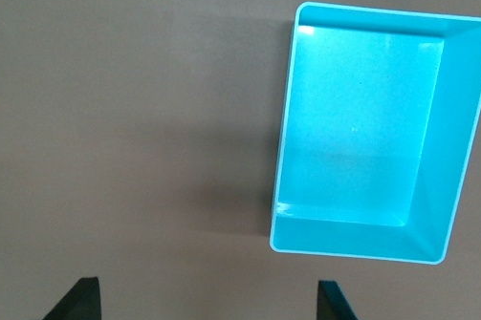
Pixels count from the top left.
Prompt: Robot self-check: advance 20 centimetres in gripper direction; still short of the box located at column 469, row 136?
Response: Yes

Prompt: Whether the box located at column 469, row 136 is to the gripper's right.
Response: Yes

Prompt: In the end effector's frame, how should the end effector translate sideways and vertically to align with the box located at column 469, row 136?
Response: Right: 30.7 centimetres; up: 4.9 centimetres

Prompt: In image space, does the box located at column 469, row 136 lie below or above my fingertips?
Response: Above

